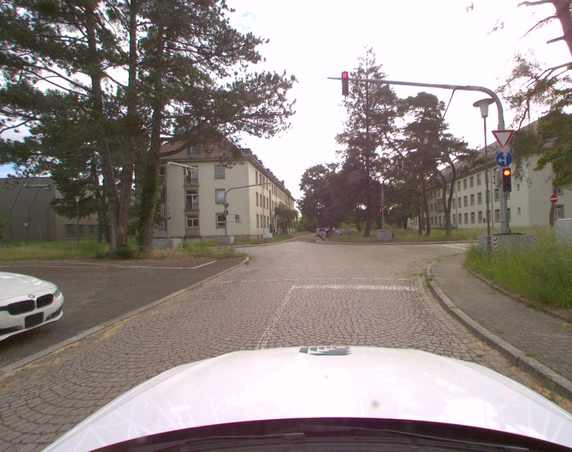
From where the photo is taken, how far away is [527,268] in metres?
5.65

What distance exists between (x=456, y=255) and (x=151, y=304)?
1418 cm

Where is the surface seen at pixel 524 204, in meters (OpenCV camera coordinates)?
(34.88, -3.15, 41.92)

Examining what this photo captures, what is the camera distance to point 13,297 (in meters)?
4.78

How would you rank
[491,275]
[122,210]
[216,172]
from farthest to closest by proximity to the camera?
[216,172]
[122,210]
[491,275]

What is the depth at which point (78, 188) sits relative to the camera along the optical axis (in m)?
38.6

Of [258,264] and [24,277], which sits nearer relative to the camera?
[24,277]

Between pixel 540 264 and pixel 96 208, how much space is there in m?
43.6

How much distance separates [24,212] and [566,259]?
62455 millimetres

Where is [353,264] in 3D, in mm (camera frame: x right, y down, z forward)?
(2889, 1615, 13011)

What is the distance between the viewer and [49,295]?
5303mm

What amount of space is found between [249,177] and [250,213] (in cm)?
522

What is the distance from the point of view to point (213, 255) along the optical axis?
694 inches

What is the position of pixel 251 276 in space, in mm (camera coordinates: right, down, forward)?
(-1104, 1689, 10825)

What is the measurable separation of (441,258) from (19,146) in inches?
674

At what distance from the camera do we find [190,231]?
154 feet

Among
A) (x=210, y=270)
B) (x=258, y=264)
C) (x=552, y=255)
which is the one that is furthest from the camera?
(x=258, y=264)

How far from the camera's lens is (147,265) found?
1460 centimetres

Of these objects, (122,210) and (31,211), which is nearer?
(122,210)

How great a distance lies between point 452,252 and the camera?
1795 cm

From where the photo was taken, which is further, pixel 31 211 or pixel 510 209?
pixel 31 211

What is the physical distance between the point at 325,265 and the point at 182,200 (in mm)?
38316

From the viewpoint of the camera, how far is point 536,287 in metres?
5.03
